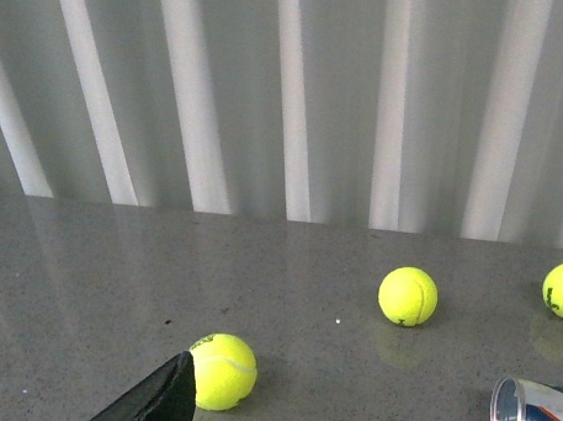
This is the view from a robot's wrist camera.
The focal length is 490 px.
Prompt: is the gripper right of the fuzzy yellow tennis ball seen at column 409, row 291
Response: No.

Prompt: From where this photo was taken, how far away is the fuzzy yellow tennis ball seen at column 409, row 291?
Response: The camera is 537mm from the fuzzy yellow tennis ball seen at column 409, row 291.

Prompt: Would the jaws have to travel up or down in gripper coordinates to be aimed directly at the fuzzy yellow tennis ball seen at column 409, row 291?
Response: In gripper coordinates, the vertical direction toward the fuzzy yellow tennis ball seen at column 409, row 291 is down.

